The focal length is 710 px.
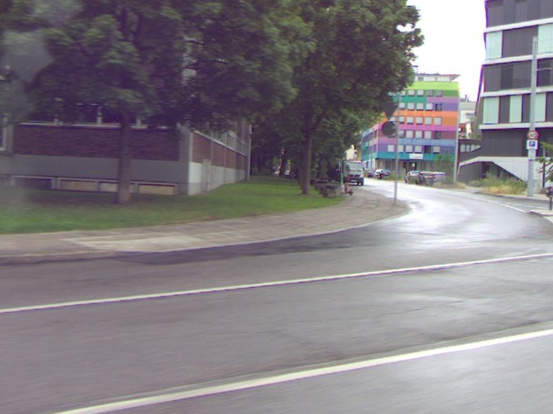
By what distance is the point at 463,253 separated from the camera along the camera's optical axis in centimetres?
1397

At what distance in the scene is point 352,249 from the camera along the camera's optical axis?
13.9 meters

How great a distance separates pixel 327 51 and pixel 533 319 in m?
22.1

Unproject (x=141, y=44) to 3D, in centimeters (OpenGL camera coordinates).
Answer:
(-401, 470, -2093)

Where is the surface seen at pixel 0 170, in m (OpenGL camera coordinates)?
(-10.66, 1.32, -26.28)

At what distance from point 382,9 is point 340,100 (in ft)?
21.9

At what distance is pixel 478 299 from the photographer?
9.15 meters

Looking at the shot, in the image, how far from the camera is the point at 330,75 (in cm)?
2963

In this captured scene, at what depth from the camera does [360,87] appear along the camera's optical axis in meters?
29.8

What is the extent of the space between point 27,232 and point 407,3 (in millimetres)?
20530

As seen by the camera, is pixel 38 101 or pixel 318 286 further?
pixel 38 101

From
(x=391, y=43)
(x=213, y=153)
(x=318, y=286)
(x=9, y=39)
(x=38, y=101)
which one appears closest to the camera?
(x=318, y=286)

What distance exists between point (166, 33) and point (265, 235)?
5.54 metres

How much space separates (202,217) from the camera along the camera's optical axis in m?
17.8

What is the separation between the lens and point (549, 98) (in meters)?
83.2

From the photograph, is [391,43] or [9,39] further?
[391,43]

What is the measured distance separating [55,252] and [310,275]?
425 centimetres

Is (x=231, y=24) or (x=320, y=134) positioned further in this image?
(x=320, y=134)

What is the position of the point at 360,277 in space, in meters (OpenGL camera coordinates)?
(1.10, -0.93, -10.61)

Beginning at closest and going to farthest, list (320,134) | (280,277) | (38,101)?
(280,277) < (38,101) < (320,134)

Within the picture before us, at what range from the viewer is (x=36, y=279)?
921 centimetres

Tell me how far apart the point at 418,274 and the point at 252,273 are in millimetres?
2376

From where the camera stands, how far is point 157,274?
10.1 metres
